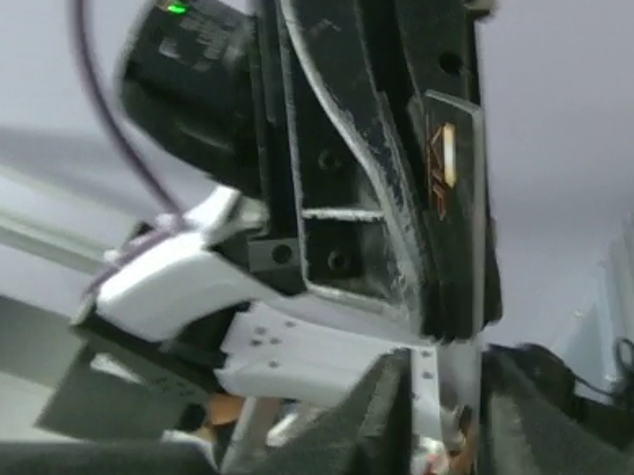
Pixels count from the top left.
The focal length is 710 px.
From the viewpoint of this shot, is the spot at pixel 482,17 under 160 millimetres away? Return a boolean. False
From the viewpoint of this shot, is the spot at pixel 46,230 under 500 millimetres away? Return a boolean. False
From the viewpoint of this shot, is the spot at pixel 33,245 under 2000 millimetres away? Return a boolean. True
